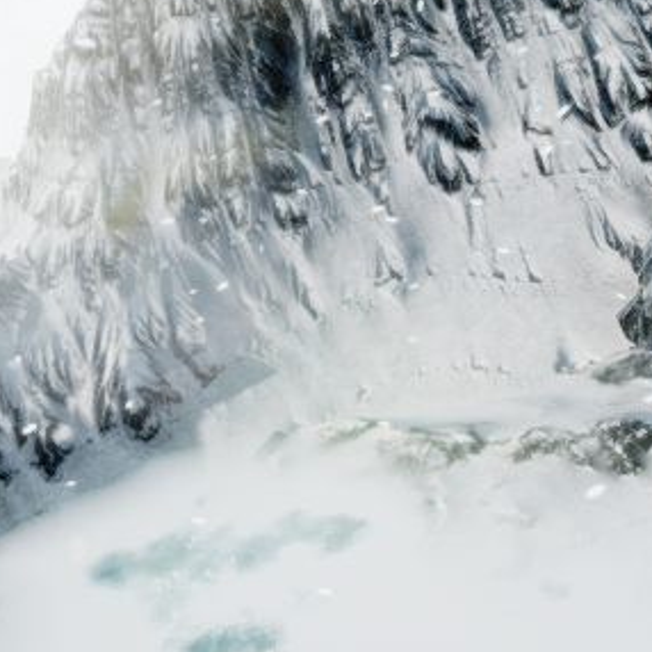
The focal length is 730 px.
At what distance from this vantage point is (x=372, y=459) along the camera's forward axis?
5.15 meters

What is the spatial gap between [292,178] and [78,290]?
2.48 meters

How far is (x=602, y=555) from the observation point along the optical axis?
406cm

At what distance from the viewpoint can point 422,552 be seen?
4.33m

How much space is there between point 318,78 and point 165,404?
13.5 feet

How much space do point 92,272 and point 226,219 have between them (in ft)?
4.83

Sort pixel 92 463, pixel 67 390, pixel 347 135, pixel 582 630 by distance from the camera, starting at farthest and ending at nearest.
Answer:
1. pixel 347 135
2. pixel 67 390
3. pixel 92 463
4. pixel 582 630

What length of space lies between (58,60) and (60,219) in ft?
8.56

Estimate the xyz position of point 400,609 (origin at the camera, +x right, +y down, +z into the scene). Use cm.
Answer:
(33, 143, 404)

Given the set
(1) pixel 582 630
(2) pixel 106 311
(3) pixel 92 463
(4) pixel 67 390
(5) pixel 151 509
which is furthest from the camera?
(2) pixel 106 311

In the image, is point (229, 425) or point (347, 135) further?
point (347, 135)

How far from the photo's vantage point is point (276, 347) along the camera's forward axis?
6488 millimetres

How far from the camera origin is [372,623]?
401 cm

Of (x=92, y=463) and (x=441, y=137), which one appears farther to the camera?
(x=441, y=137)

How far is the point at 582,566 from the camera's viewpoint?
4.04 meters

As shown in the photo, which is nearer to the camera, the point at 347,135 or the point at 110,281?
the point at 110,281

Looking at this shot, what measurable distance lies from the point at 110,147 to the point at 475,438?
5.13 metres

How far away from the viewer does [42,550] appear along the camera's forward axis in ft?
16.2

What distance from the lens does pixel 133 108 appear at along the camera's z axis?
7.87 metres

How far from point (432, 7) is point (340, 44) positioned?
1.11 m

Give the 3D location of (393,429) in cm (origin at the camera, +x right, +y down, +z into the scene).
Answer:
(41, 69, 534)

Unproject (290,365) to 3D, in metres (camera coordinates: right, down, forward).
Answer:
(-0.34, 0.32, 6.31)

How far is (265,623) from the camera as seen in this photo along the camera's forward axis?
4076 millimetres
